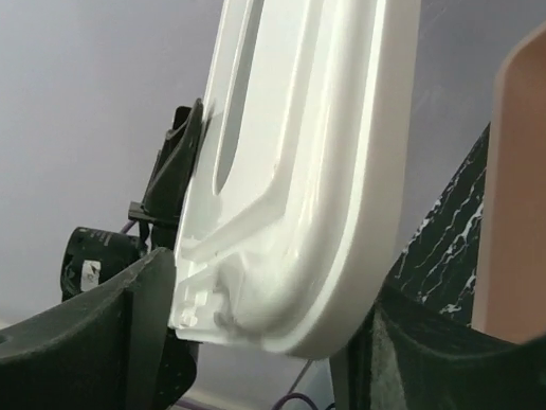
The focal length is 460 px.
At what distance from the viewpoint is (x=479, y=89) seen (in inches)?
24.76

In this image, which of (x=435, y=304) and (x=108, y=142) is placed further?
(x=108, y=142)

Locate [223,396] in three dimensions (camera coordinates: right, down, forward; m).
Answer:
(-0.088, 0.341, 0.817)

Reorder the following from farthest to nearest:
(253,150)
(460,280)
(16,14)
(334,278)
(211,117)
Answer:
(16,14), (460,280), (211,117), (253,150), (334,278)

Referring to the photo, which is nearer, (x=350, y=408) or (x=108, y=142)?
(x=350, y=408)

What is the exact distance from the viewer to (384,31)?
0.10 metres

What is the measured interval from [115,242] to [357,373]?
30.9 centimetres

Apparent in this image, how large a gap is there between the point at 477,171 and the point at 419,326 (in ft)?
1.85

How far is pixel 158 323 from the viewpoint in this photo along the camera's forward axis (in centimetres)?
12.0

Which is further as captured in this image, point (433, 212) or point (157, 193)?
point (433, 212)

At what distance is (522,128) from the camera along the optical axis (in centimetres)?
34.6

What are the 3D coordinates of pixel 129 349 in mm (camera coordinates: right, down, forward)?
(-30, 30, 94)

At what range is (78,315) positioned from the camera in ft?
0.28

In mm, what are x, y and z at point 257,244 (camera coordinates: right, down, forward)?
(-4, 10, 122)

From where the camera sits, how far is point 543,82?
1.183ft

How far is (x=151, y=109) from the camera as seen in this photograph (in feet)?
2.06

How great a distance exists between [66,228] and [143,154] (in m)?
0.17

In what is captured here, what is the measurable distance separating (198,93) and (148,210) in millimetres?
359

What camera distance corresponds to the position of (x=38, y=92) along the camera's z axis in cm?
61.5

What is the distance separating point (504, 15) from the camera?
59.5cm

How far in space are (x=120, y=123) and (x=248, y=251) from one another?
1.837 feet

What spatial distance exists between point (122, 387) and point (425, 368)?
0.205 ft

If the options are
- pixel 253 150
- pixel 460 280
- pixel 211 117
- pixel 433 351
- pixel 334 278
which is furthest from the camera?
pixel 460 280
